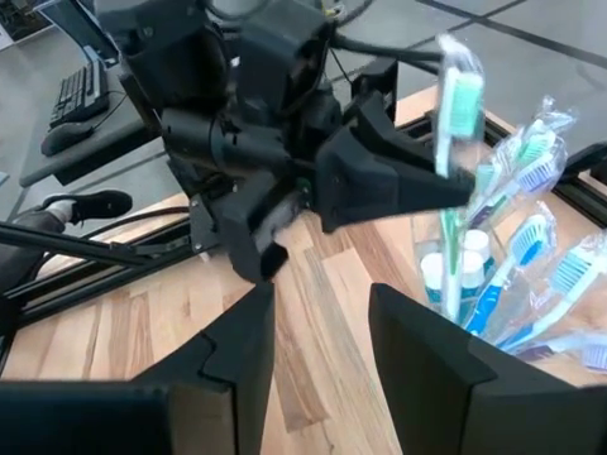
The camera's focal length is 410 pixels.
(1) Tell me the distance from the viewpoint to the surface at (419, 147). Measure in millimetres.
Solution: ~234 mm.
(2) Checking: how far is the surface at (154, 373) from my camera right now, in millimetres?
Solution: ~60 mm.
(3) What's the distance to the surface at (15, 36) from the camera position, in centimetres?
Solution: ~485.6 cm.
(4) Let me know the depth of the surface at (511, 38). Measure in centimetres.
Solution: ~275.2 cm.
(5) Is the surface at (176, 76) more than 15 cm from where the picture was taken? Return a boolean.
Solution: True
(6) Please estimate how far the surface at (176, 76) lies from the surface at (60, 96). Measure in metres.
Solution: ~1.132 m.
